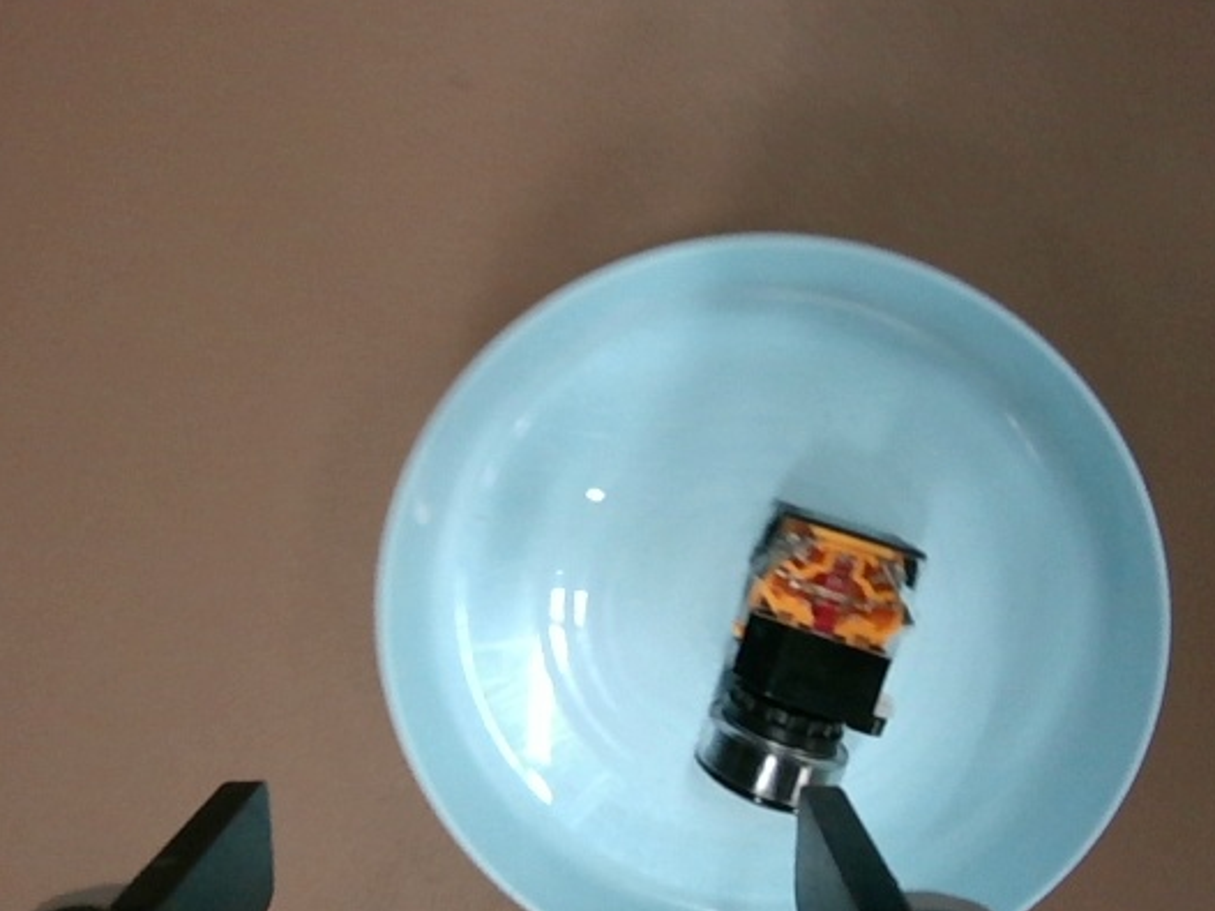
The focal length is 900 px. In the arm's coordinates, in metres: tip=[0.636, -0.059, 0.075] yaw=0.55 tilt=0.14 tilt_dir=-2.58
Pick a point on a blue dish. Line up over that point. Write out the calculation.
Blue dish: pixel (540, 605)
Where the gripper would land: (589, 710)
Offset right in the picture ≈ -0.012 m
Offset up in the picture ≈ 0.028 m
Picture right, in the arm's axes = (cos(yaw), sin(yaw)) = (cos(0.55), sin(0.55)) = (0.853, 0.523)
Picture up, in the arm's axes = (-sin(yaw), cos(yaw)) = (-0.523, 0.853)
Move = offset right * picture right + offset up * picture up = -0.012 * (0.853, 0.523) + 0.028 * (-0.523, 0.853) = (-0.025, 0.018) m
New position = tip + move = (0.636, -0.059) + (-0.025, 0.018) = (0.611, -0.041) m
Length of the move = sqrt((-0.025)^2 + 0.018^2) = 0.031 m
Lined up before moving (within 0.02 m)? 0.031 >= 0.02, so no
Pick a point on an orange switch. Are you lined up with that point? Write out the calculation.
Orange switch: pixel (824, 626)
Where the gripper would land: (589, 710)
Offset right in the picture ≈ 0.057 m
Offset up in the picture ≈ 0.028 m
Picture right, in the arm's axes = (cos(yaw), sin(yaw)) = (cos(0.55), sin(0.55)) = (0.853, 0.523)
Picture up, in the arm's axes = (-sin(yaw), cos(yaw)) = (-0.523, 0.853)
Move = offset right * picture right + offset up * picture up = 0.057 * (0.853, 0.523) + 0.028 * (-0.523, 0.853) = (0.034, 0.054) m
New position = tip + move = (0.636, -0.059) + (0.034, 0.054) = (0.670, -0.005) m
Length of the move = sqrt(0.034^2 + 0.054^2) = 0.064 m
Lined up (within 0.02 m)? 0.064 >= 0.02, so no
